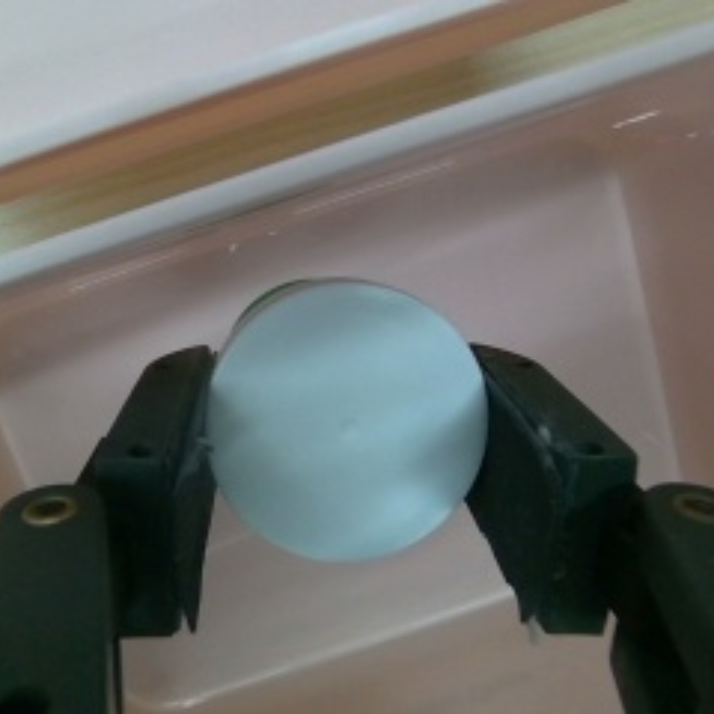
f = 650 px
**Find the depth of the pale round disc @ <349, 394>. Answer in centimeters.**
approximately 8.6 centimeters

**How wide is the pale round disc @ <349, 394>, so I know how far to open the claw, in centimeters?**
approximately 3.8 centimeters

